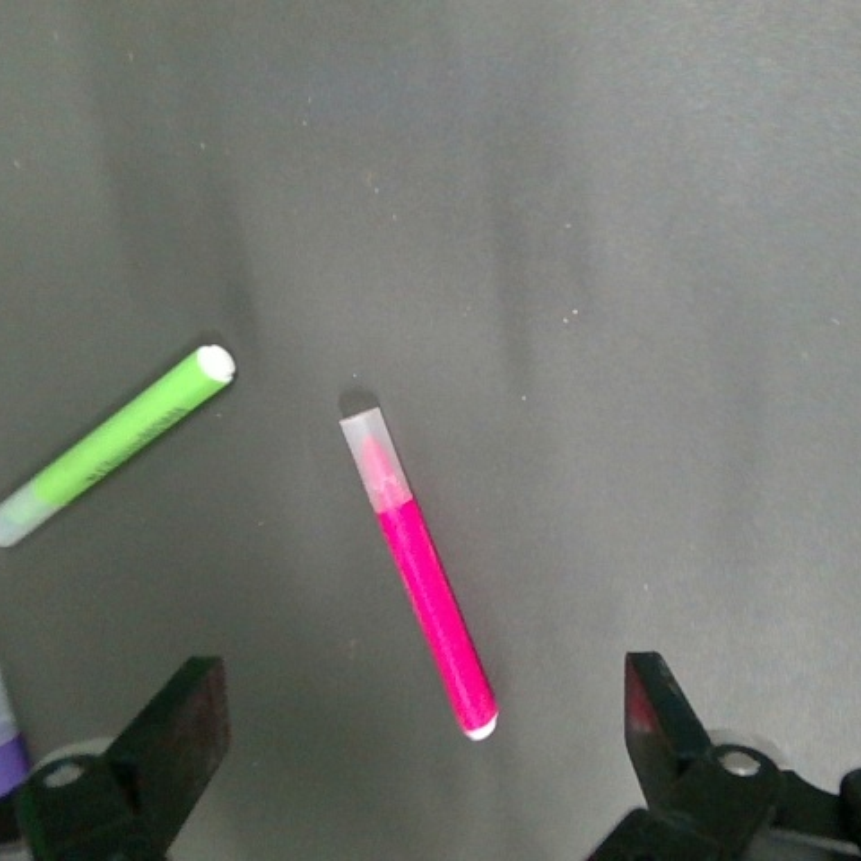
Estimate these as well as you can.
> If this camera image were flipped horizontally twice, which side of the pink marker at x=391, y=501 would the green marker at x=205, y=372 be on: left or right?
left
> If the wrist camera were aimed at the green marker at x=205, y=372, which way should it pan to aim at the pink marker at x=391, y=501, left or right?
right
